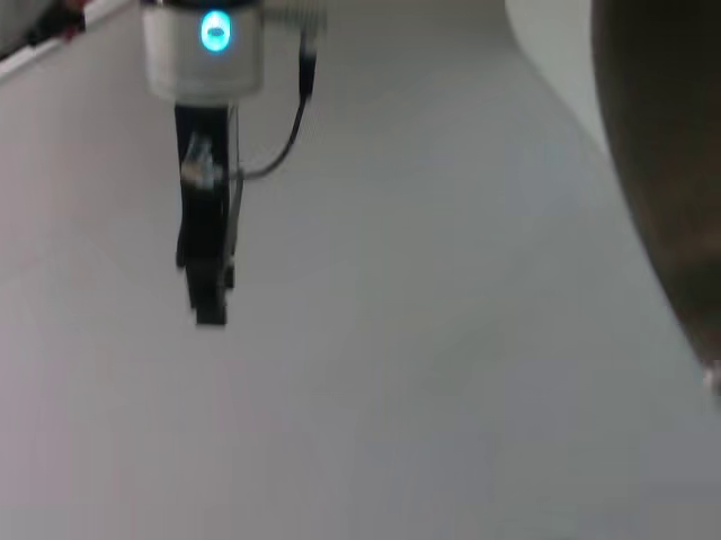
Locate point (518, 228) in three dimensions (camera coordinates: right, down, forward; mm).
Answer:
(101, -27, 421)

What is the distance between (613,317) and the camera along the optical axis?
0.41m

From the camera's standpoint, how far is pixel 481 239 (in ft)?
1.38

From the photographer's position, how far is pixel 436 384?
16.04 inches

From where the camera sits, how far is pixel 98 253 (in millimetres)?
446

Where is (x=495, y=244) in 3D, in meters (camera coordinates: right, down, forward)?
(0.087, -0.017, 0.420)

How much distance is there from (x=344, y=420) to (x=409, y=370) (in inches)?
1.92

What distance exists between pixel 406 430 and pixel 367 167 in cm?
16.6

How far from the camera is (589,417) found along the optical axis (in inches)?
15.60

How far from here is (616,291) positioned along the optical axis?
408mm

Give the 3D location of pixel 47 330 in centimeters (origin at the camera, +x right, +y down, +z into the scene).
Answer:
(-19.3, 3.6, 43.7)

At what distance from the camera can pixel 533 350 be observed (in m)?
0.41

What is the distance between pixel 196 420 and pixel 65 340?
0.10 meters

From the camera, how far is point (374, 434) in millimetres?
404

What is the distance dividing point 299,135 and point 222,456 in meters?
0.21

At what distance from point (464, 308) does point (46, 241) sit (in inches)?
10.74

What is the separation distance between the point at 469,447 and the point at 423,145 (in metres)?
0.19

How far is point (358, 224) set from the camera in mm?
431
